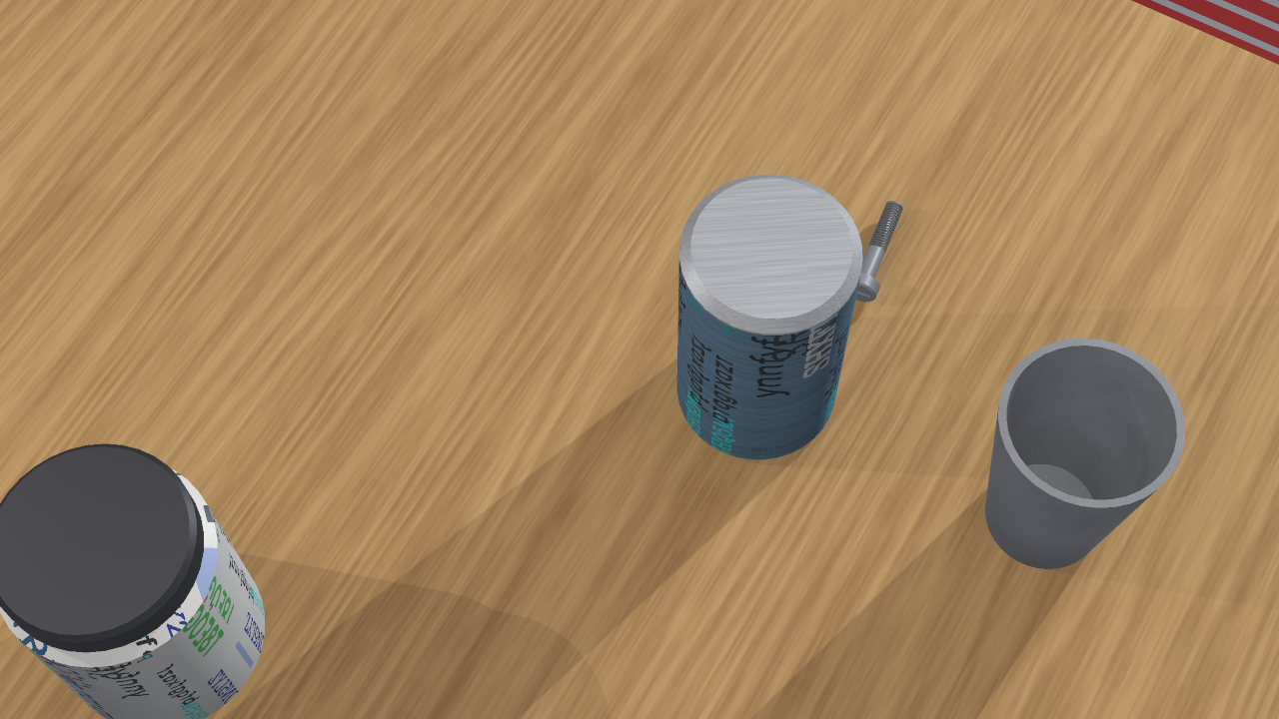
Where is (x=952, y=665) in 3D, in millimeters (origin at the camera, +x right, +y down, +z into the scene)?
(122, 119, 710)

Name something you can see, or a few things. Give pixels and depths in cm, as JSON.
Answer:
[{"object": "bolt", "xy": [877, 252], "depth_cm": 77.8}, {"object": "can", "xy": [764, 314], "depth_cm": 64.1}]

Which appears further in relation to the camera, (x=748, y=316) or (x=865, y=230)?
(x=865, y=230)

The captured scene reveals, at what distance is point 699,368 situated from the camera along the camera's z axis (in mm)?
694

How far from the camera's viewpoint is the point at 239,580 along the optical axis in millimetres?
672

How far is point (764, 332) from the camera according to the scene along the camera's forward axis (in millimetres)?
642

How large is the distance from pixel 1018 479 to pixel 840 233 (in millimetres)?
109

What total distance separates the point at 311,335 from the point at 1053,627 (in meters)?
0.329

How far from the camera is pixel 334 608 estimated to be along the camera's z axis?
2.373 ft

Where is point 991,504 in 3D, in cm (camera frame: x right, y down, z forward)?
(13.7, 5.7, 71.2)

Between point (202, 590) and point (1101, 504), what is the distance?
1.032ft

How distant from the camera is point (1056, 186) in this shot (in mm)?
805

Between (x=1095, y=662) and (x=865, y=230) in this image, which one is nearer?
(x=1095, y=662)

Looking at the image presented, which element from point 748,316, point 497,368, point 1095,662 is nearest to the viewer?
point 748,316

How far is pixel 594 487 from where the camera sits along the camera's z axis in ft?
2.443

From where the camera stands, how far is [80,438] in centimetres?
75.7

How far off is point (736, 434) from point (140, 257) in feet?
0.904

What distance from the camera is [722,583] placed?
2.382ft
